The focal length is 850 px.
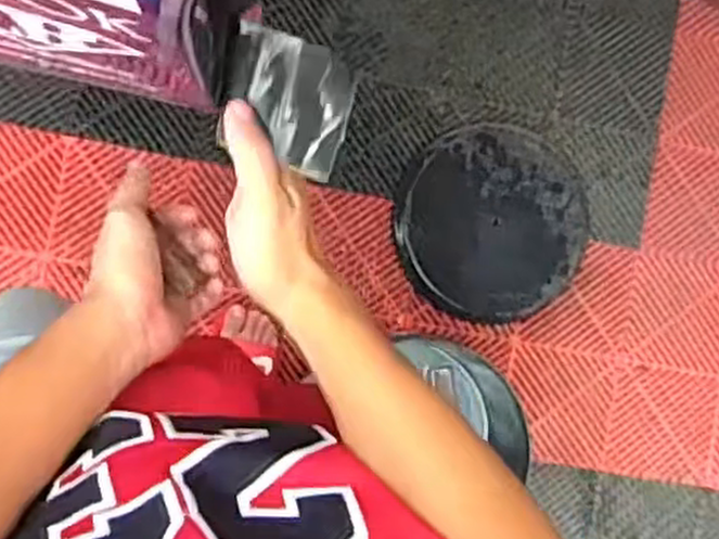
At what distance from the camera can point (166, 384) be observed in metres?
0.541

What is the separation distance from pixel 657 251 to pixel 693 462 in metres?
0.379

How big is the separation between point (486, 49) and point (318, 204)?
41.0 centimetres

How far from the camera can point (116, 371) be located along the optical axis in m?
0.501

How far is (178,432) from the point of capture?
18.49 inches

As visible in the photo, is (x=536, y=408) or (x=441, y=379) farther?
(x=536, y=408)

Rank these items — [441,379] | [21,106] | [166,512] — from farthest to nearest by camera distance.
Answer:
[21,106] > [441,379] > [166,512]

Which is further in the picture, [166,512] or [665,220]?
[665,220]

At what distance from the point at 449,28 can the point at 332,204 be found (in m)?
0.371

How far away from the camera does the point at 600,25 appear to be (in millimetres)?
1482

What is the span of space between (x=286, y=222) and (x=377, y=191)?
0.977m

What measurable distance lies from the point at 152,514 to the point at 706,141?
1.357 metres

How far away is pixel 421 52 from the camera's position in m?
1.449

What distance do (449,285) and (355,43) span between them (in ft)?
1.437

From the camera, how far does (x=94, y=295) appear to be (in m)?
0.508

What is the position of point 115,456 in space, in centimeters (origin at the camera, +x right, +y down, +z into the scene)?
(-12.7, 9.7, 44.8)

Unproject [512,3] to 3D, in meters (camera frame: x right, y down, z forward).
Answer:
(0.267, -0.463, 1.475)

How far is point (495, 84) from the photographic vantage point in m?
1.472

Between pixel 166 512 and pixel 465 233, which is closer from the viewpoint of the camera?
pixel 166 512

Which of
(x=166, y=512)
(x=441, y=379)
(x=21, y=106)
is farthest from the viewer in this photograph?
(x=21, y=106)

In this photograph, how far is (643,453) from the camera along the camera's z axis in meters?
1.485

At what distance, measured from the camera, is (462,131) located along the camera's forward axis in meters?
1.430

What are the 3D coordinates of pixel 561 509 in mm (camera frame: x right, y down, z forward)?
(351, 417, 1478)
